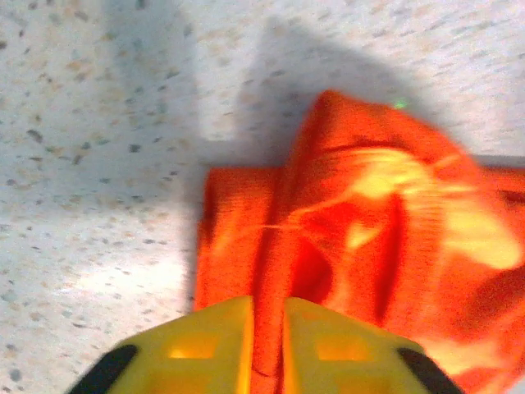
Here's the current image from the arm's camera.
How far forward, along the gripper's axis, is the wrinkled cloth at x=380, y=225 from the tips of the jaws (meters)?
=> 0.046 meters.
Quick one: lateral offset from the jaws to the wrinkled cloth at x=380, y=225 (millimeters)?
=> Right 47 millimeters.
